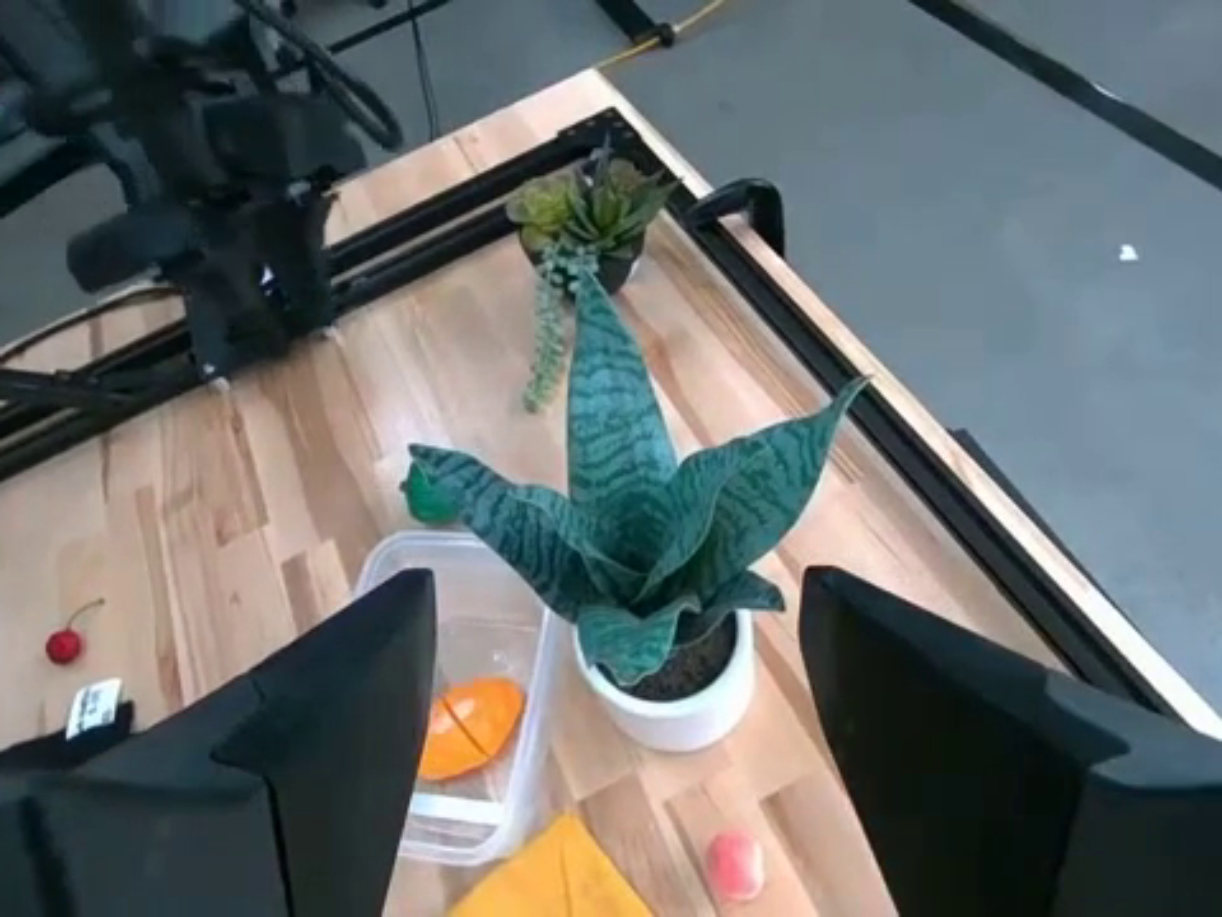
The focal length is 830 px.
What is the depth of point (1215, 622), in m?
1.23
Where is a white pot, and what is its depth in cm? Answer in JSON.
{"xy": [683, 724], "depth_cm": 43.1}
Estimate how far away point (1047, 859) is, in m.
0.06
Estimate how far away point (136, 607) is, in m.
0.61
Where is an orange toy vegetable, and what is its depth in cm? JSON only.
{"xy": [474, 709], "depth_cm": 48.3}
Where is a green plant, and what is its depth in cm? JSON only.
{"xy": [640, 526], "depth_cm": 39.8}
